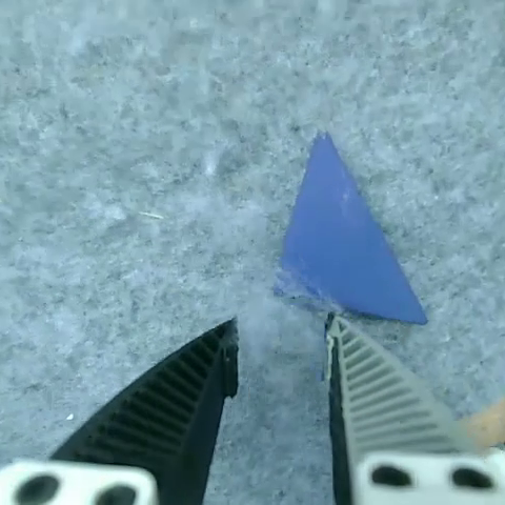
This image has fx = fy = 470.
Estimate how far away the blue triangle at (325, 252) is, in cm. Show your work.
Physical size ≈ 3.3 cm
Edge pixels: (277, 278), (379, 225)
Size in pixels = √((379 − 277)² + (278 − 225)²) = 115 px
Distance from the camera = focal length × physical size / size in pixels = 470 × 3.3 / 115 = 13.5 cm
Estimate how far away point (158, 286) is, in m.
0.138
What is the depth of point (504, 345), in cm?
15.4
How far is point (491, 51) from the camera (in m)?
0.116
